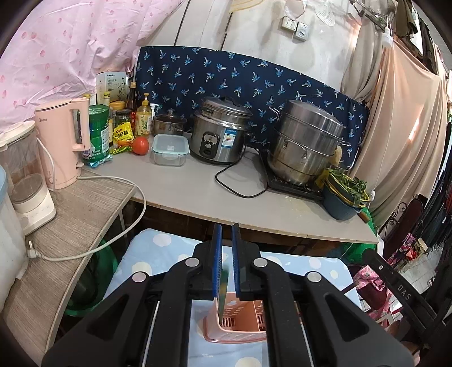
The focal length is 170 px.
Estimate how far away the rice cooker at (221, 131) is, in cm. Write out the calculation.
True span ≈ 24.1 cm
Edges: (193, 126), (248, 136)
Apparent span = √((248 − 193)² + (136 − 126)²) = 56 px
Depth = focal length × true span ÷ apparent span = 170 × 24.1 ÷ 56 = 73.2 cm
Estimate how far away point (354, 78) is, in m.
0.740
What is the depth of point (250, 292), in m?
0.062
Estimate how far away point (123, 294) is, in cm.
4.7
